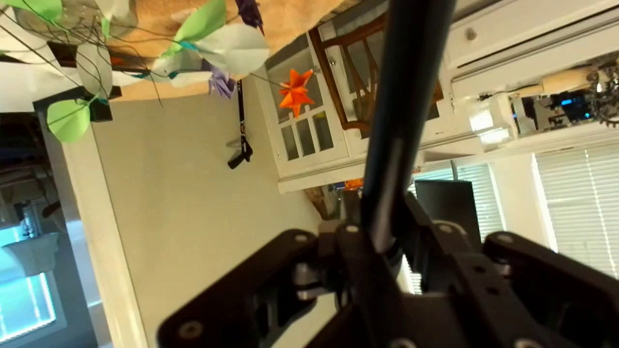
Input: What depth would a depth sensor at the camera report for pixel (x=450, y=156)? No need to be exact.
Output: The camera is 8 ft from pixel (x=450, y=156).
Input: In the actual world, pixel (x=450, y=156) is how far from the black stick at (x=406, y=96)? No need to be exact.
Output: It comes to 8 ft.
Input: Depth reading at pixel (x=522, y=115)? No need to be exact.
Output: Looks like 7 ft.
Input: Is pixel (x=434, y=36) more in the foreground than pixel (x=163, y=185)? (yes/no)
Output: Yes
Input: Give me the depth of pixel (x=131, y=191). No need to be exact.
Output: 6 ft or so.
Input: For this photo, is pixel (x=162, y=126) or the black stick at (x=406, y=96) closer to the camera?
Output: Should be the black stick at (x=406, y=96).
